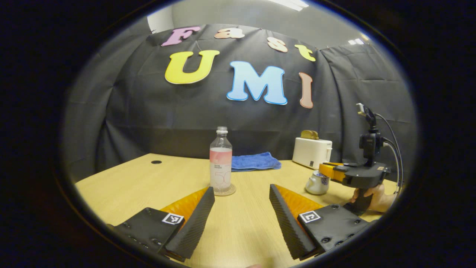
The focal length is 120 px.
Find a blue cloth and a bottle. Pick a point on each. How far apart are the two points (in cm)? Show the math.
Blue cloth: pixel (245, 163), depth ~ 56.9 cm
Bottle: pixel (220, 146), depth ~ 31.4 cm
Gap in the image plane ~ 14.3 cm
Depth gap = 56.9 - 31.4 = 25.5 cm
Straight-line distance = sqrt(gap in the image plane**2 + depth gap**2) = sqrt(14.3**2 + 25.5**2) = 29.2 cm
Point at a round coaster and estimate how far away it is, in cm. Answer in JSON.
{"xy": [220, 194], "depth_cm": 30.4}
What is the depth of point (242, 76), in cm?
63.7
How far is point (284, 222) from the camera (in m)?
0.072
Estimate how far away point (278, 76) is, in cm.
67.3
